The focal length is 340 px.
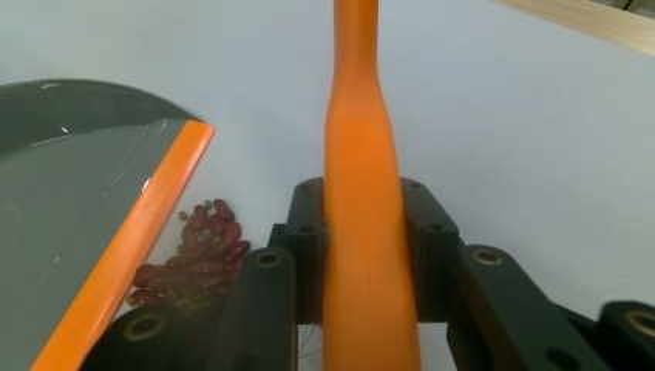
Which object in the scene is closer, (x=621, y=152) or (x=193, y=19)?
(x=621, y=152)

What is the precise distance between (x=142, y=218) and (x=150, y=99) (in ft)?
0.319

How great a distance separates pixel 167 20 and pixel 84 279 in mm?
231

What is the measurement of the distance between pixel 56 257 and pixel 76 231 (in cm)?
1.5

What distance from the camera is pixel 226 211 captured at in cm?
17.4

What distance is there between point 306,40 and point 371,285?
232 millimetres

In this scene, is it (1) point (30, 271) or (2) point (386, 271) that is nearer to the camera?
(2) point (386, 271)

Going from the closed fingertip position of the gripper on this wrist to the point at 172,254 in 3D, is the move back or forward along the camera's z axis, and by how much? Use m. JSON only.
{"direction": "forward", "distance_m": 0.050}

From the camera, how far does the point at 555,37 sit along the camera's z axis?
9.98 inches

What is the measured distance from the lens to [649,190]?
0.173 meters

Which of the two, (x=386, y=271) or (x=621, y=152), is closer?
(x=386, y=271)

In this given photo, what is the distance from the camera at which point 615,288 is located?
145 mm

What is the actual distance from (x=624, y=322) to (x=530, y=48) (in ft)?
0.822

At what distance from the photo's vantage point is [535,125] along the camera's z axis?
0.662ft

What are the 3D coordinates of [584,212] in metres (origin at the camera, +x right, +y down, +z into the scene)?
(0.130, 0.013, 0.167)

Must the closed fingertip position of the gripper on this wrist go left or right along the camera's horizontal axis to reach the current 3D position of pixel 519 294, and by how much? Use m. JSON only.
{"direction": "right", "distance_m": 0.025}

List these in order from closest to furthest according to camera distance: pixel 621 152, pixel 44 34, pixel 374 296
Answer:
pixel 374 296 < pixel 621 152 < pixel 44 34

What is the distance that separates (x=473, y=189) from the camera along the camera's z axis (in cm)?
17.7

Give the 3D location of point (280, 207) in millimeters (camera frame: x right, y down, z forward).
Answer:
(-24, 11, 175)

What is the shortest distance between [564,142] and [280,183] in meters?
0.166

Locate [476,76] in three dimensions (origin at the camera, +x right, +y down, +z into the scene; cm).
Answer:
(10.4, -7.6, 23.0)

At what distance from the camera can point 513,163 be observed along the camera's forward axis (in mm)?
186

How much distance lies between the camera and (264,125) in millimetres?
211

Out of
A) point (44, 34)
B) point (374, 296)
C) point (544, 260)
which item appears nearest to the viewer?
point (374, 296)

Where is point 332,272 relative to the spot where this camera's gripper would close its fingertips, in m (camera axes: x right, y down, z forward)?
(-0.007, 0.013, -0.031)

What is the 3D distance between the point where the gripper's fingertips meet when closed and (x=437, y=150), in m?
0.102

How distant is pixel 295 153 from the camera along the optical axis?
7.72 inches
